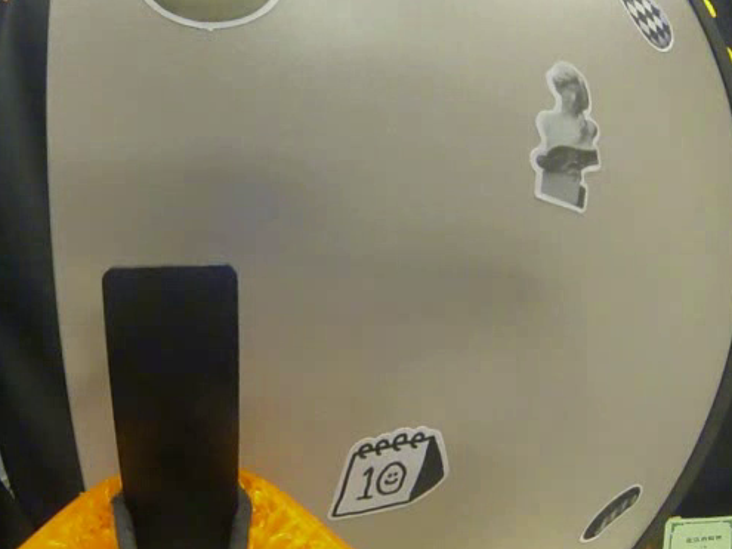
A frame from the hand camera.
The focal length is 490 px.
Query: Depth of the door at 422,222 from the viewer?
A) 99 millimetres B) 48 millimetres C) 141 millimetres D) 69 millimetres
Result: C
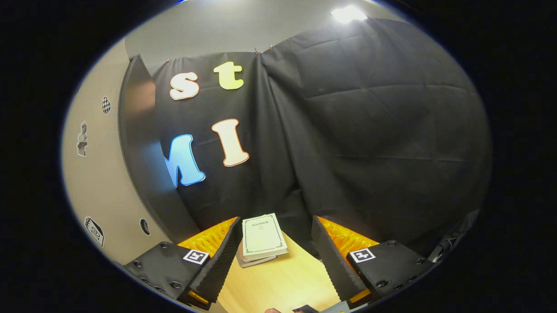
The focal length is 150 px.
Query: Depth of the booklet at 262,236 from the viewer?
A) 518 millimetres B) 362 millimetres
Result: A
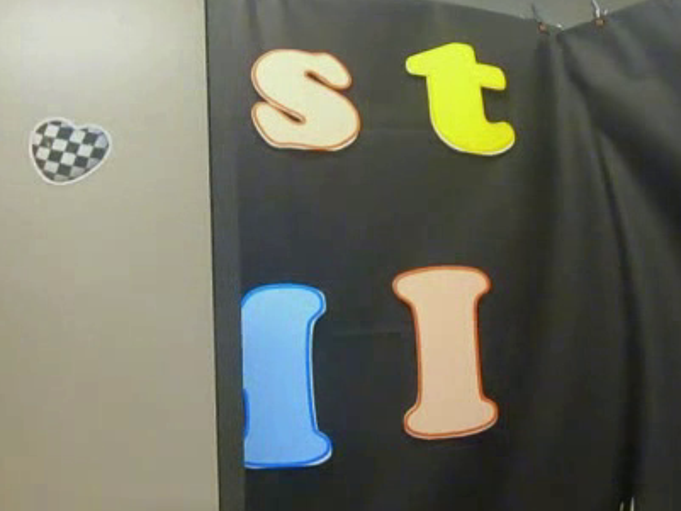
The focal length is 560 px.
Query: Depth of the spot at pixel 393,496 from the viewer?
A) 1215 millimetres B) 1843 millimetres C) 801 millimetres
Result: C
